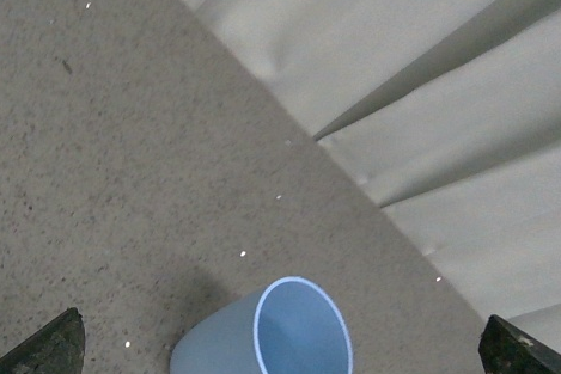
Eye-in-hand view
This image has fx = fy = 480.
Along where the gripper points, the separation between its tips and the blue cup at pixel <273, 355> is 164 mm.
